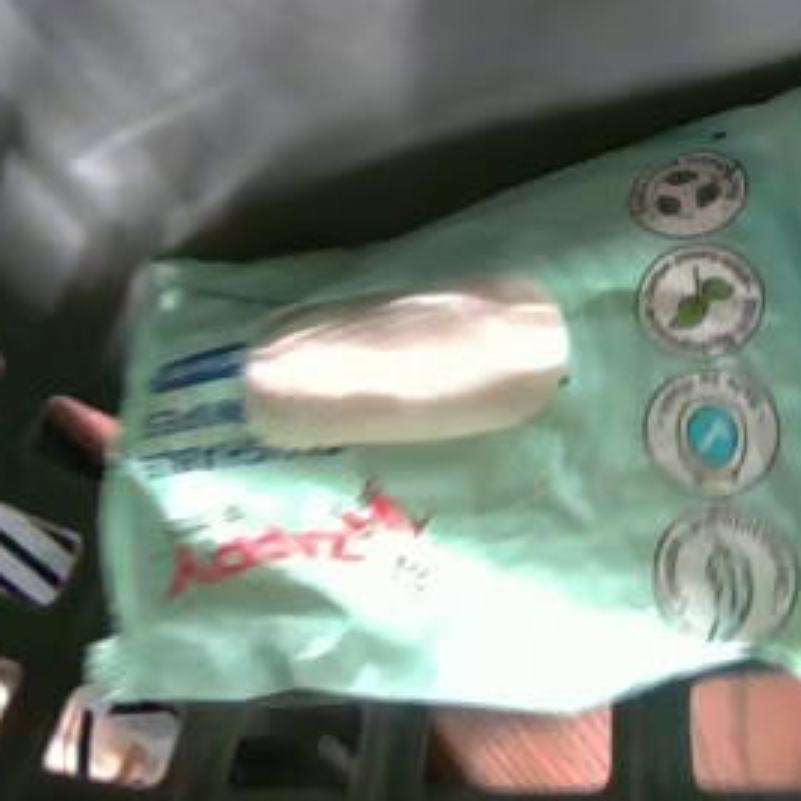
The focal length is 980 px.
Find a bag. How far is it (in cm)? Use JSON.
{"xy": [541, 463], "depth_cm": 11.1}
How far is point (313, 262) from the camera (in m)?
0.159
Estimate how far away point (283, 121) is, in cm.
14.8
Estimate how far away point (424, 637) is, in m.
0.119
